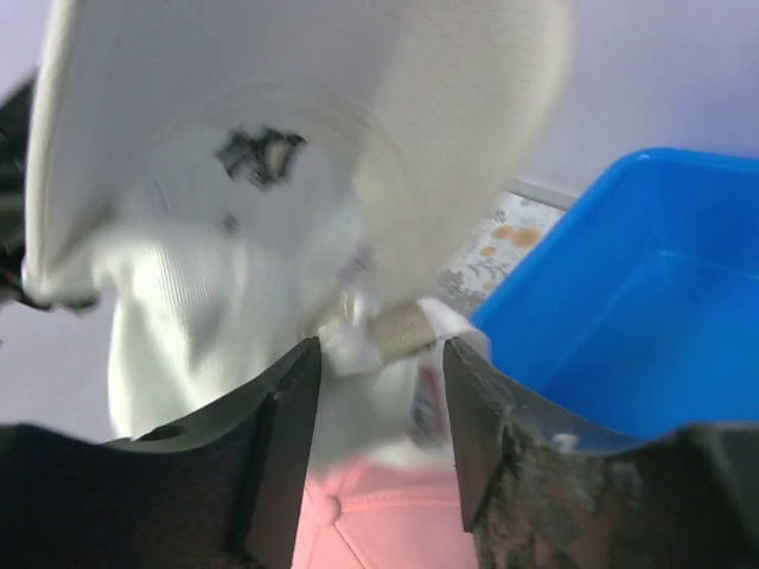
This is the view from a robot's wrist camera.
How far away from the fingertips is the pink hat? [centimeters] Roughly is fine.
Roughly 14 cm

